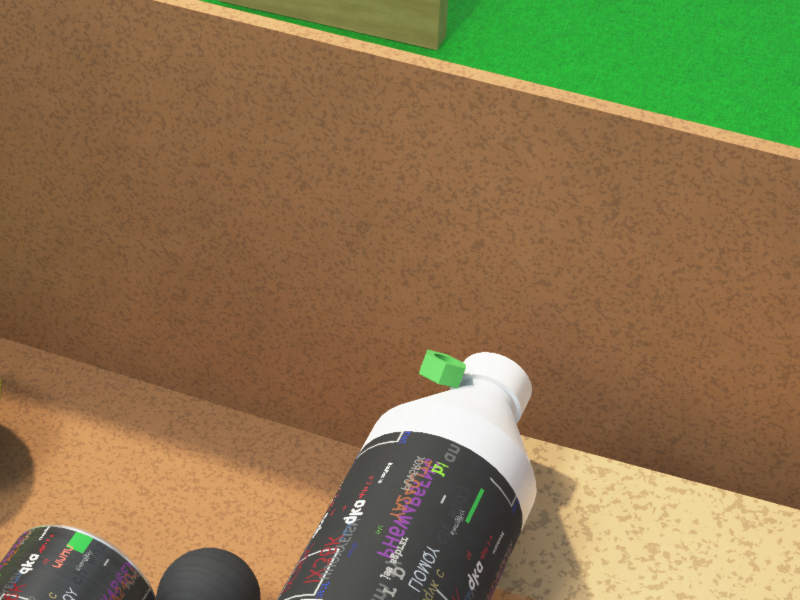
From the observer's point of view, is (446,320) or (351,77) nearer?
(351,77)

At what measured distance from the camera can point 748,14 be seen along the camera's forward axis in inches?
102.33

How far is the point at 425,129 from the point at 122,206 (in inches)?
6.39

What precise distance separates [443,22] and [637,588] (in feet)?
6.131

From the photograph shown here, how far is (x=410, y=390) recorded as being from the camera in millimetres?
804

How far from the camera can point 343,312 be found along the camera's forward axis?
2.590ft

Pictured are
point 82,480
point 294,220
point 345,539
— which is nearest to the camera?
point 345,539

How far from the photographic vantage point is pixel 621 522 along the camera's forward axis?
710mm

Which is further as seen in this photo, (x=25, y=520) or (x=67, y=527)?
(x=25, y=520)

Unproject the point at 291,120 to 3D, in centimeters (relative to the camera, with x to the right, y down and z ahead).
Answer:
(-4.4, -7.3, 73.3)

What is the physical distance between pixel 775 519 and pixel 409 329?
0.575ft

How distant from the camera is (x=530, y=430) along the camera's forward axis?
0.791m

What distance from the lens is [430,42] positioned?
2489 mm

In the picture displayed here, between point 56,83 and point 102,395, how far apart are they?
0.165 m

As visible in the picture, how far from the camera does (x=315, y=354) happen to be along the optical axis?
2.665ft

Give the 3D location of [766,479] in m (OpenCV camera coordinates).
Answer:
(0.154, 0.075, 0.757)

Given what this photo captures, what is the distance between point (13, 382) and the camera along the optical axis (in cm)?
86.5

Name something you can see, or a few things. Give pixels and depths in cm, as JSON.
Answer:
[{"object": "nut", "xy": [442, 369], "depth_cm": 68.9}]
